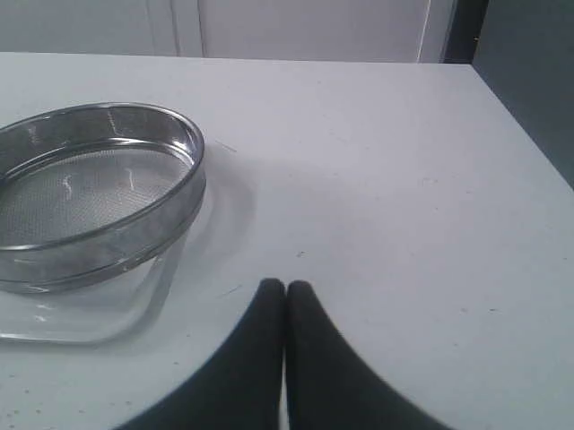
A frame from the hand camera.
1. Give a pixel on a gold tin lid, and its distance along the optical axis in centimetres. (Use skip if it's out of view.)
skip
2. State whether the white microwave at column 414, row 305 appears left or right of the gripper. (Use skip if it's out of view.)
skip
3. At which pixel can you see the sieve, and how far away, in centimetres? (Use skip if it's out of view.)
column 94, row 193, 41 cm
